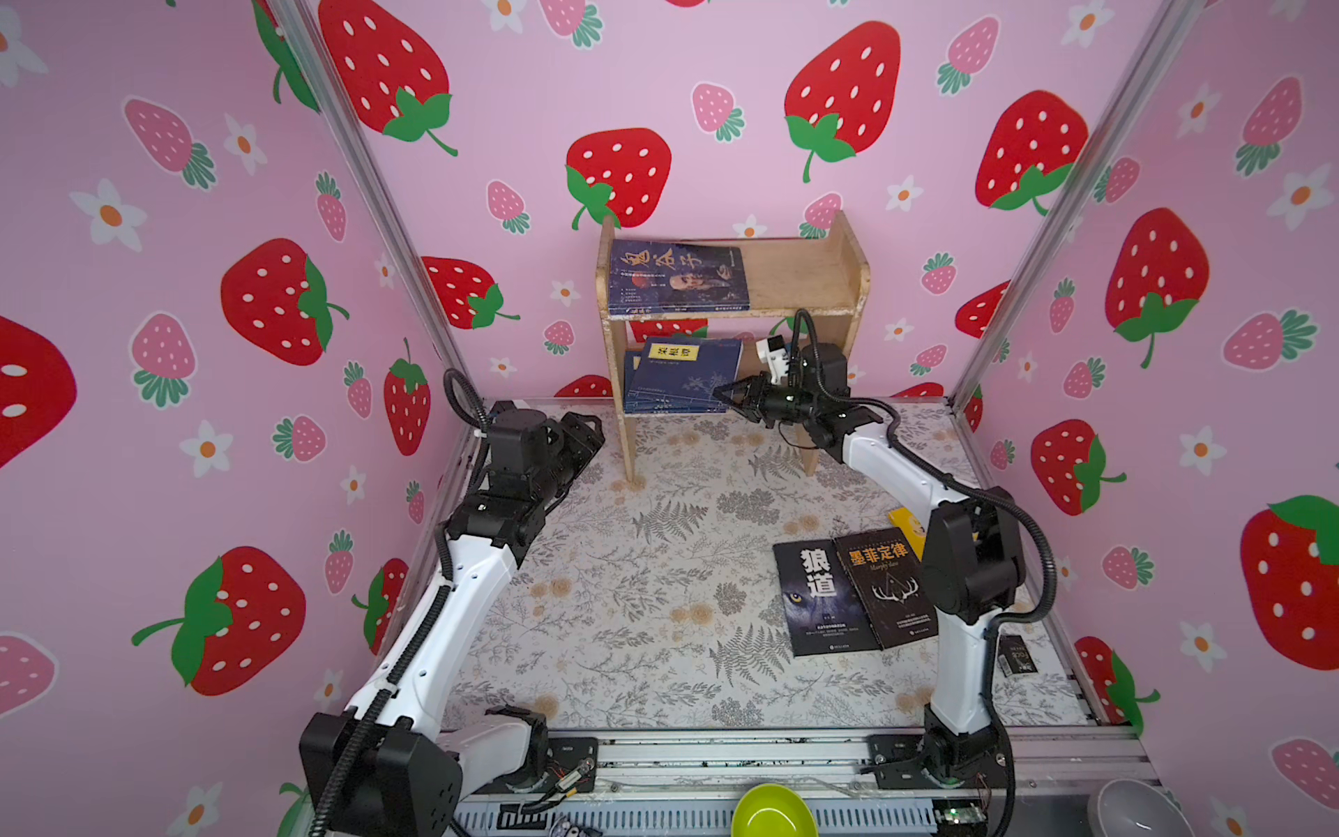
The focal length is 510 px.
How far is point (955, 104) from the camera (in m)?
0.80
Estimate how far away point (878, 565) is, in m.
0.95
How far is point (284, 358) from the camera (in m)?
0.69
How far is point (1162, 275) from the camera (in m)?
0.73
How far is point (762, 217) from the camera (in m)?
0.94
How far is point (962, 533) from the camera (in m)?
0.54
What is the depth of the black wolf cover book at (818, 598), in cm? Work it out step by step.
True span ≈ 13.4 cm
Endpoints: (783, 605), (854, 591)
Span in pixels = √((854 - 783)² + (605 - 591)²) = 72 px
Distance from the camera = focal length · true span / span in pixels = 510 · 13.4 / 72 = 94.9 cm
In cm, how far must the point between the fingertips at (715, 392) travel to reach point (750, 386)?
7.2
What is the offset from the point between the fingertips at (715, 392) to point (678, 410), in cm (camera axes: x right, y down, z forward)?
-6.5, 2.8, 3.9
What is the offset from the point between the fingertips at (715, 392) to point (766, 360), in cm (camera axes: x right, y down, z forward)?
8.3, -4.9, -3.3
